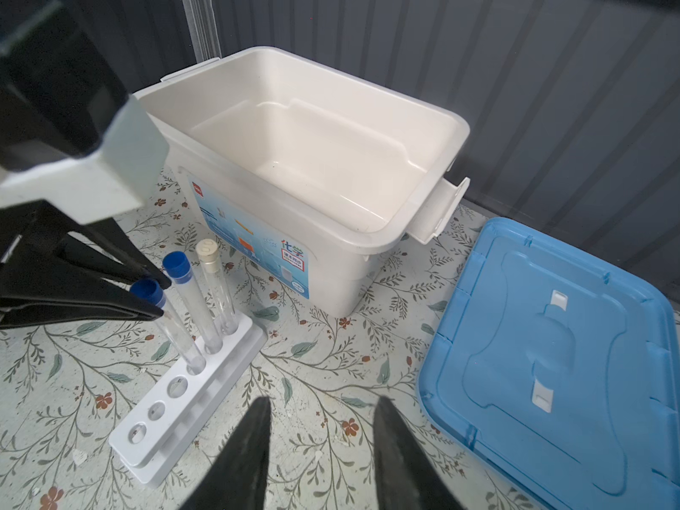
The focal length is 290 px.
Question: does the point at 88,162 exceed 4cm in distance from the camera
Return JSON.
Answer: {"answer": true}

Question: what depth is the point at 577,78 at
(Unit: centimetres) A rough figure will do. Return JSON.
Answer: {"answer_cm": 37}

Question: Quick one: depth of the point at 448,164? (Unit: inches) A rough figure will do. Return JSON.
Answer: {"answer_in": 11}

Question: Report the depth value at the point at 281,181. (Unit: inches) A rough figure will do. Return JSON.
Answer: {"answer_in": 20}

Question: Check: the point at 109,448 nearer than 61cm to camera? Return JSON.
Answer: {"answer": true}

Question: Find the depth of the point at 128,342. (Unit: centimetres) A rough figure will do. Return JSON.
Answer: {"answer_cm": 31}

